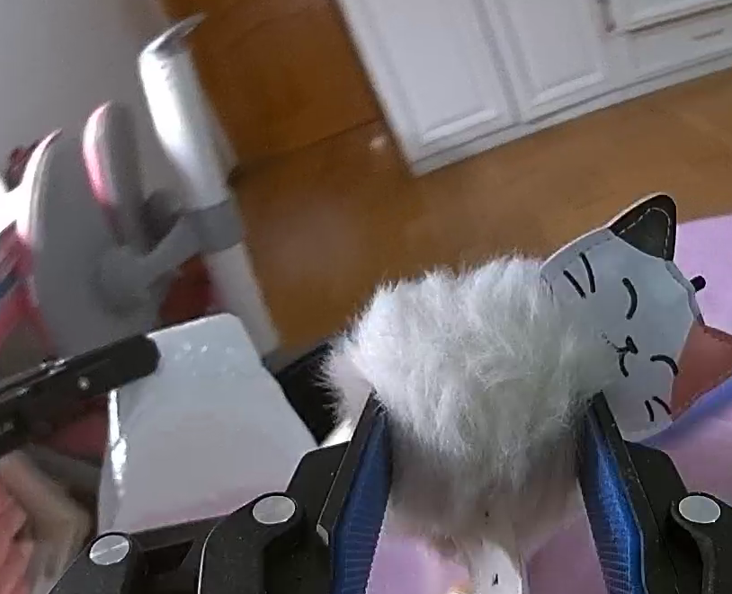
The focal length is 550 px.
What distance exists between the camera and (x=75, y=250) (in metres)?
0.730

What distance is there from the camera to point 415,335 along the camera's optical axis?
0.400 feet

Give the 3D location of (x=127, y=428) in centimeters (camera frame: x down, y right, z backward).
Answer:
(5.4, -10.2, -21.5)

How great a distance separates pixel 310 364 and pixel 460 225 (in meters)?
1.112

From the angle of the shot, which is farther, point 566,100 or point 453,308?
point 566,100

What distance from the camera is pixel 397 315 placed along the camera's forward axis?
0.421 feet

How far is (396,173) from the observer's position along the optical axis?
2203mm

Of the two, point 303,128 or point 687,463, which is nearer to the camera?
point 687,463

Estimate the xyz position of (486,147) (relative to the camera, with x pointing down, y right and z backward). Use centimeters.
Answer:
(-56.7, 44.5, -202.1)

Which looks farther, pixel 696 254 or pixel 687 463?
pixel 696 254

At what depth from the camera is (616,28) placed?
1730 millimetres

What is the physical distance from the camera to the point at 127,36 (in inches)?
93.15

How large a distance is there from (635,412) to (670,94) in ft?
6.961

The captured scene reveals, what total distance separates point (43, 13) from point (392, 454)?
2378 mm

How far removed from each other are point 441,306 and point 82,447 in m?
0.889

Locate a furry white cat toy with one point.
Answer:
[502,367]

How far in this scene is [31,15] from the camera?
1.660 metres

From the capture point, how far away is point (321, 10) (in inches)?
108.84
